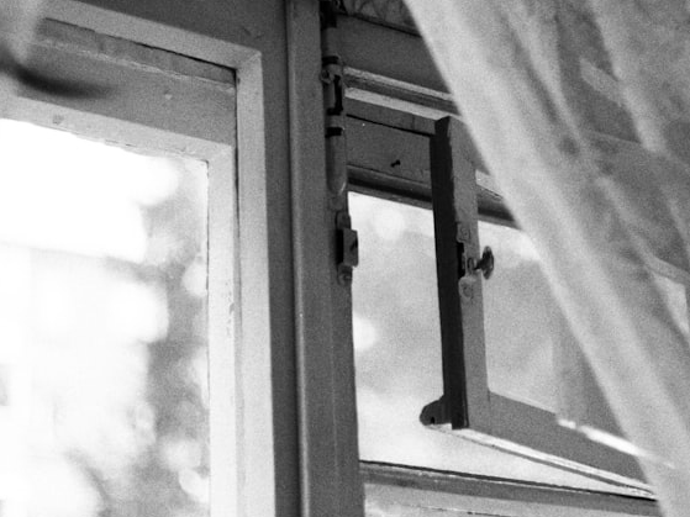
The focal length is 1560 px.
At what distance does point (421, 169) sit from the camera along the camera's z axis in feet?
6.37

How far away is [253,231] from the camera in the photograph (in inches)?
69.3

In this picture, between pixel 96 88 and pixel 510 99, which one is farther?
pixel 96 88

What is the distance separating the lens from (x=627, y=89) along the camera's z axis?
4.45 ft

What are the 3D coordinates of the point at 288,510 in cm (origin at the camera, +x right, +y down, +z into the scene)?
(-6, 26, 163)

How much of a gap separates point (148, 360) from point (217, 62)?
38 centimetres

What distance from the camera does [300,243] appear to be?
174 cm

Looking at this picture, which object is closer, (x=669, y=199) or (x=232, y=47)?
(x=669, y=199)

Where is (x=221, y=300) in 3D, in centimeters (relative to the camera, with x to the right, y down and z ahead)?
(-14, 5, 176)

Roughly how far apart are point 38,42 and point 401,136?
49 cm

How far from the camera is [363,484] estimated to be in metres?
1.72

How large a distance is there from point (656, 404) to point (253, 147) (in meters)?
0.69

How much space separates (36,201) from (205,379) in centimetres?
26

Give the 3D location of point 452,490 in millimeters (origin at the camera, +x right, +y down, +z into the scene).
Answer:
(126, 272, 1837)

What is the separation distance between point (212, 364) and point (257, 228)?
16cm

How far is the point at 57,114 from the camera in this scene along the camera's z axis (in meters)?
1.72

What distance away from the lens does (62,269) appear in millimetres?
1657

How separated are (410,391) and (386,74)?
0.40 m

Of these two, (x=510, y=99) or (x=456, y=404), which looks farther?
(x=456, y=404)

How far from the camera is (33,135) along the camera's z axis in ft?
5.67

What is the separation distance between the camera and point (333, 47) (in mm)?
1890
